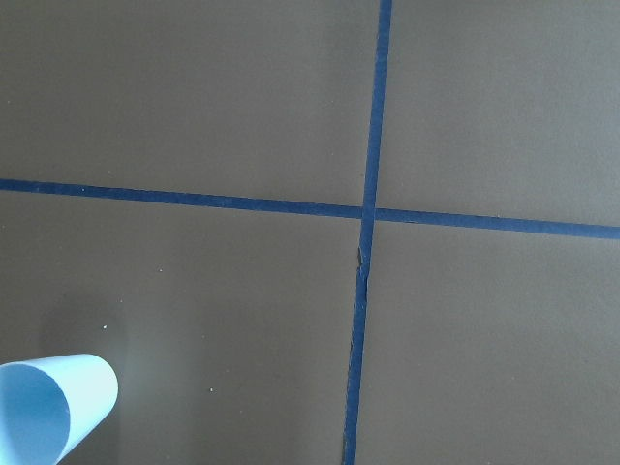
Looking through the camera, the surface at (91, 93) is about 38.9 centimeters away.
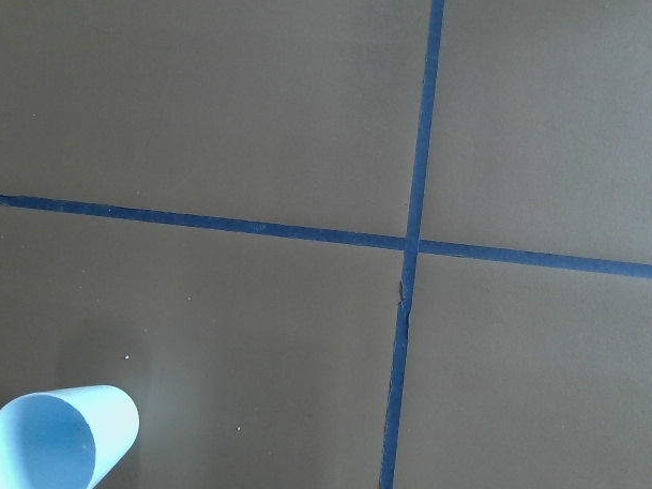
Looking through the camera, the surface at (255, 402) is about 38.0 centimeters away.
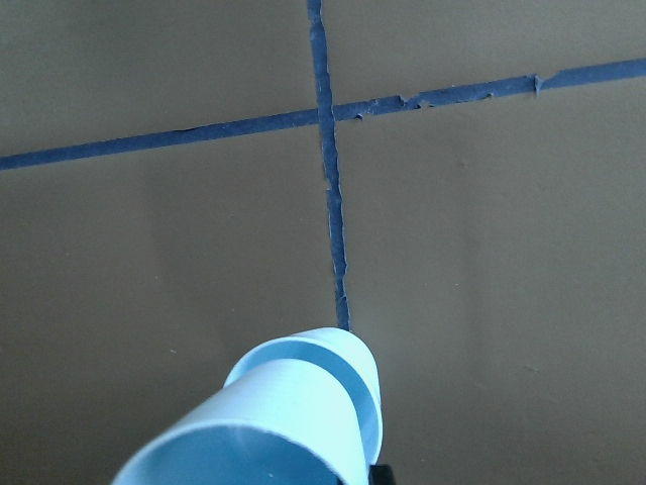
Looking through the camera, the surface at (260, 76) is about 30.5 centimeters away.
